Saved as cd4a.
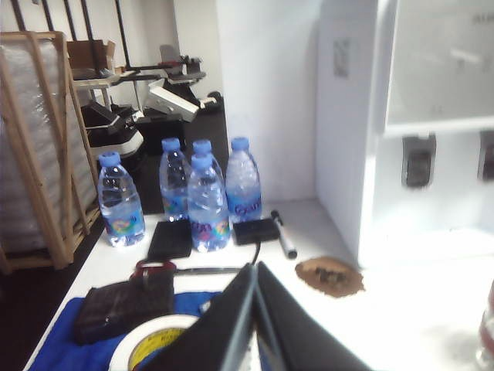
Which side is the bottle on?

left

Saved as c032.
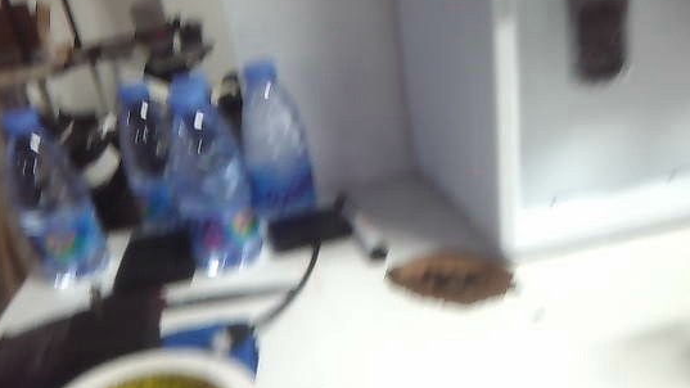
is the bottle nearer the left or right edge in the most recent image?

left

